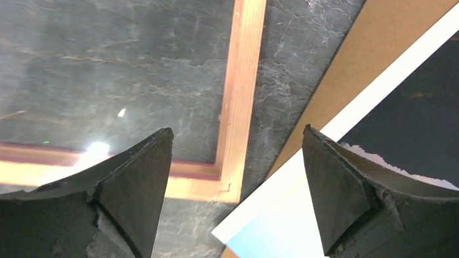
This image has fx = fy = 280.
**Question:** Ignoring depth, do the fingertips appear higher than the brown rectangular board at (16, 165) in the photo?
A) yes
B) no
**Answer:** A) yes

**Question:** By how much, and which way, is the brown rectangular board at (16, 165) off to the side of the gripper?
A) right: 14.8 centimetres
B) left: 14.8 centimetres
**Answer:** B) left: 14.8 centimetres

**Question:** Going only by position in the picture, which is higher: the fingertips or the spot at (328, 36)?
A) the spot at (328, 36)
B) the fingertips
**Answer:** A) the spot at (328, 36)

